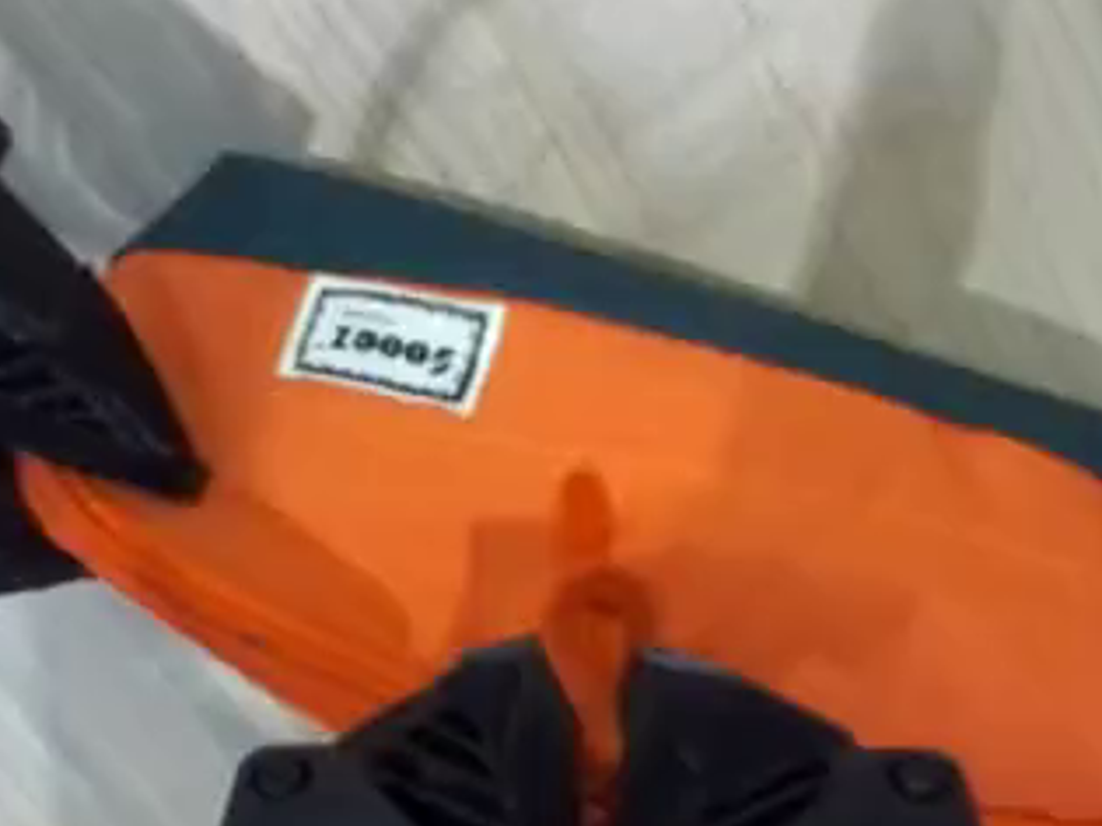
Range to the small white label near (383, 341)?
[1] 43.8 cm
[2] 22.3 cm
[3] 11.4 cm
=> [2]
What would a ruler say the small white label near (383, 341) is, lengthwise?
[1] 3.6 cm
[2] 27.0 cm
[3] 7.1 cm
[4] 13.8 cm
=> [1]
